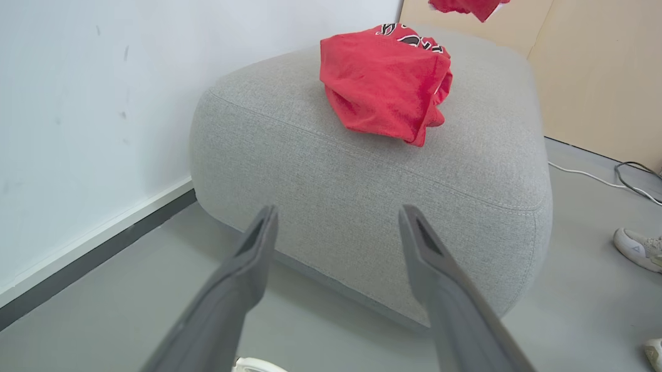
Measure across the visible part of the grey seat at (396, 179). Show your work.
Actual span ≈ 54.0 cm
Edge pixels: (204, 208), (546, 158)
Apparent span = √((546 − 204)² + (208 − 158)²) = 346 px
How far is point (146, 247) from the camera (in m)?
0.57
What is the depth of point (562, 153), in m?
1.25
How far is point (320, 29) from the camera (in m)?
0.88
